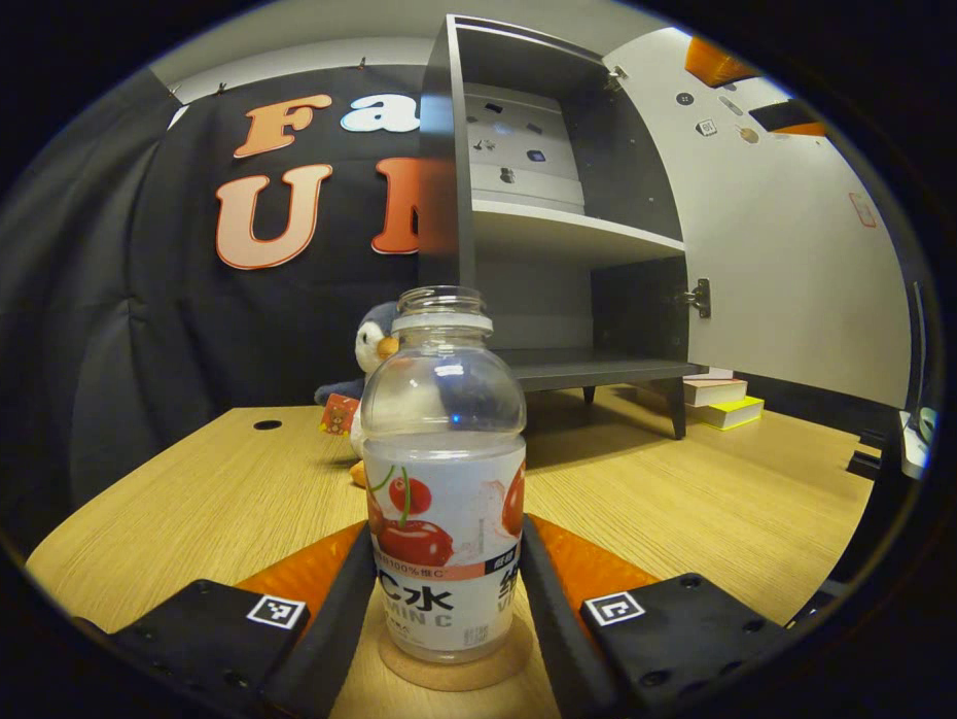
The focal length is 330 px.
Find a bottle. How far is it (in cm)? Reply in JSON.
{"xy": [442, 410], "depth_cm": 10.4}
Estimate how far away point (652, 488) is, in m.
0.299
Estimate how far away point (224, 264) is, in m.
0.628
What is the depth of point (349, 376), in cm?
73.1
